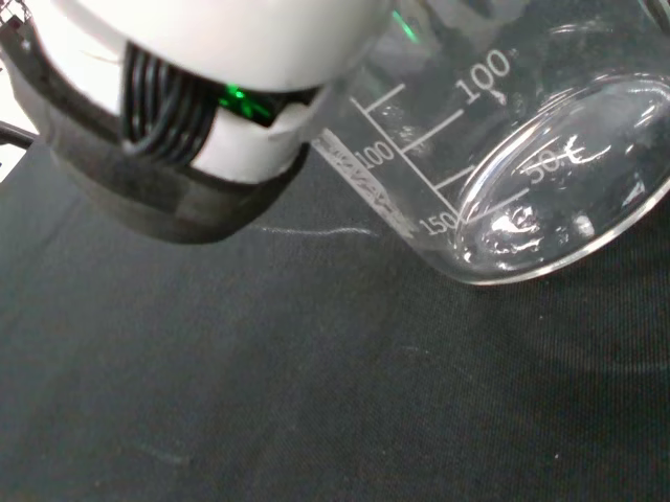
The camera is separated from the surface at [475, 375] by 13.8 cm.
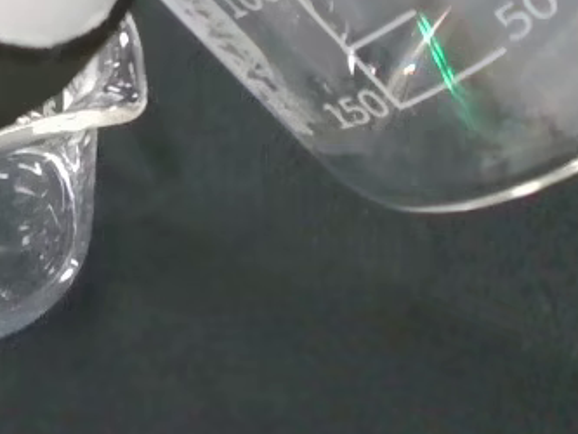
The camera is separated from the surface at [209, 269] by 27.5 cm.
